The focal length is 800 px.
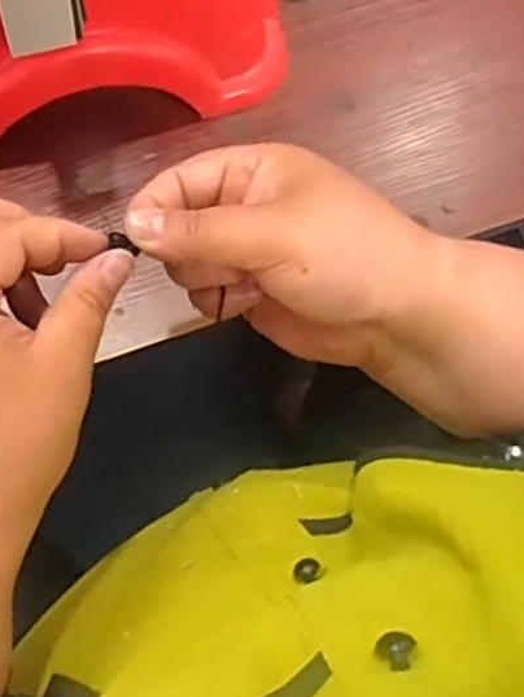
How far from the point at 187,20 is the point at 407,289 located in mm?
225

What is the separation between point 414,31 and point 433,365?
29.5 centimetres

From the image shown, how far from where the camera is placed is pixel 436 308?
30.1cm

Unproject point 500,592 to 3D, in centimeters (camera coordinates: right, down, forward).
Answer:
(6.1, 6.3, 21.9)

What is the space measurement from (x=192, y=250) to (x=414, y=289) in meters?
0.082

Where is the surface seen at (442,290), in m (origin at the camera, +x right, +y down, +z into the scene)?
(0.065, -0.021, 0.300)

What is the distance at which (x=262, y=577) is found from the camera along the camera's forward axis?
12.52 inches

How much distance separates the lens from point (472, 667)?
0.204 metres

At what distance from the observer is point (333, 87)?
1.663 ft

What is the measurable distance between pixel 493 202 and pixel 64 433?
1.060 feet

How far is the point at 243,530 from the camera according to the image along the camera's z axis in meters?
0.343

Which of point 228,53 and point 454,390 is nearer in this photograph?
point 454,390

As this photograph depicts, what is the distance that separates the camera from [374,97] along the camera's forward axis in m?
0.502

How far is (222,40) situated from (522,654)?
0.368 metres

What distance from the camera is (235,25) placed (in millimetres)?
452

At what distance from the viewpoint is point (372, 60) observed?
1.684ft

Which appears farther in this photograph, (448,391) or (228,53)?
(228,53)

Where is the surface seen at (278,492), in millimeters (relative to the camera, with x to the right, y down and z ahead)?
(6, 62, 348)

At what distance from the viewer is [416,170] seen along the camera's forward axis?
1.600ft

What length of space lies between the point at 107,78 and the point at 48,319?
21.2cm
